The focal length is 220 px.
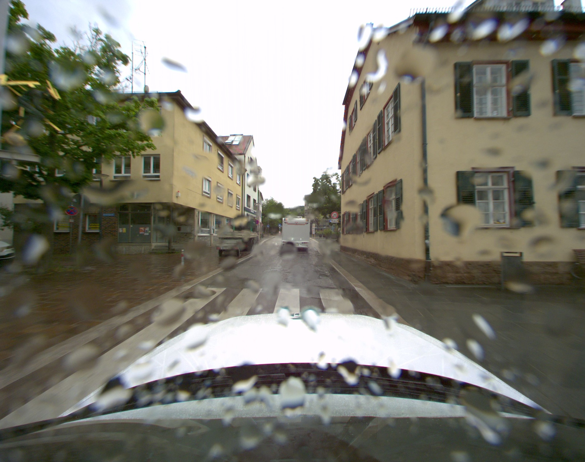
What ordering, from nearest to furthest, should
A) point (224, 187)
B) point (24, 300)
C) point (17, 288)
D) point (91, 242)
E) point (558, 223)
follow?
point (24, 300), point (17, 288), point (558, 223), point (91, 242), point (224, 187)

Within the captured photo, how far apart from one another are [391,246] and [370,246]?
2.28 metres

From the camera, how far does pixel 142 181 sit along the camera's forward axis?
48.1ft

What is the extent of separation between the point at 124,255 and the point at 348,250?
1397 centimetres

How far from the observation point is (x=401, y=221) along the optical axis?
6.85 m

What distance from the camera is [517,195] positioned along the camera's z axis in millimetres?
6027

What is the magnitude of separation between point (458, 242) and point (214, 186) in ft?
66.0

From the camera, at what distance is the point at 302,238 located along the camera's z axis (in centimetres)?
1723

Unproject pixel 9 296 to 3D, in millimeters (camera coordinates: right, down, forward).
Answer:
(-6369, 1458, 4854)

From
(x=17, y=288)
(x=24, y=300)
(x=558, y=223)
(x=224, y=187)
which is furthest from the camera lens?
(x=224, y=187)

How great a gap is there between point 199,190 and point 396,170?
15828 millimetres

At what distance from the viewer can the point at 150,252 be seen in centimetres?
1446

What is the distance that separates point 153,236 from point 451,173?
55.0 feet

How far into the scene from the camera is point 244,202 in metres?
31.3

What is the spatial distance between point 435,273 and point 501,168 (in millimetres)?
3480

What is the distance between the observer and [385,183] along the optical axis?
822 centimetres

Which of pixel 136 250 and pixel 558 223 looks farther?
pixel 136 250

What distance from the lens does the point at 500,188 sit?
6.21m

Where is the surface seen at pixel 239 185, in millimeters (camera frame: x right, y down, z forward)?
(-7674, -5789, 29297)

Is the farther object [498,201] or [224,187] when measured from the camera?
[224,187]

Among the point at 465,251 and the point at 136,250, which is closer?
the point at 465,251

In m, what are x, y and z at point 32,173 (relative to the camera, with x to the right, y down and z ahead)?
(-9.28, -1.96, 7.71)

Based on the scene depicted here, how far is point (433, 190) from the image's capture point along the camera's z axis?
20.2 ft
